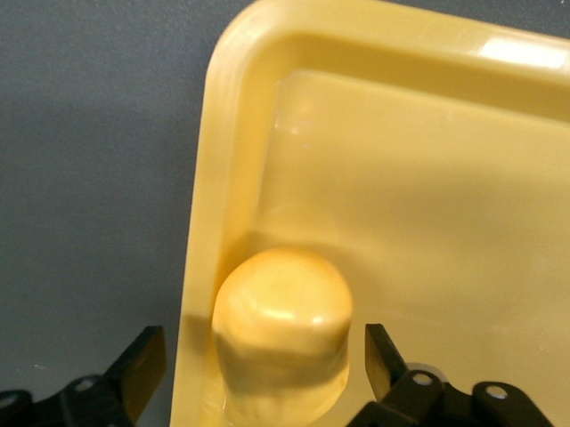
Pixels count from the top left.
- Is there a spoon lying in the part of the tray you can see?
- No
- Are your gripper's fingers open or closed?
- Open
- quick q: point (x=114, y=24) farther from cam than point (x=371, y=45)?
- Yep
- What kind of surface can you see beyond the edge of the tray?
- A plain dark grey surface
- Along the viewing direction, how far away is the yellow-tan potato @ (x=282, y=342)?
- Close to 138 millimetres.
